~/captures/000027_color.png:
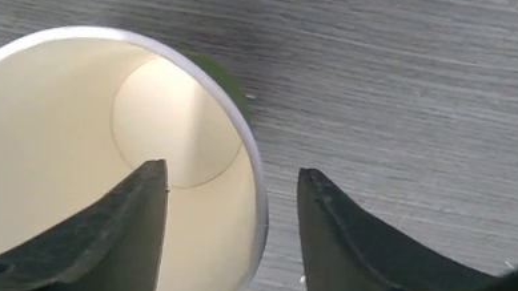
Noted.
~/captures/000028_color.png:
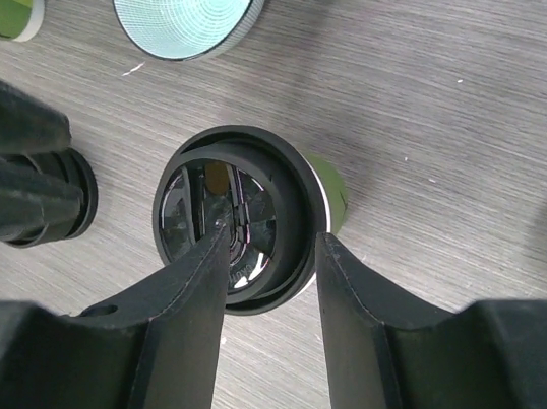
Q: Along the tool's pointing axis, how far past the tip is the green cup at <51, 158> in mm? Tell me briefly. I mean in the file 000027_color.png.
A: 21 millimeters more.
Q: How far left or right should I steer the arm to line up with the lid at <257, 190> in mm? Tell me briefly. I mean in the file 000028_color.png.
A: Around 6 millimeters left.
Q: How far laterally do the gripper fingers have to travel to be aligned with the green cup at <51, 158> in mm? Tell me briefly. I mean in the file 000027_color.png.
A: 61 millimeters left, approximately.
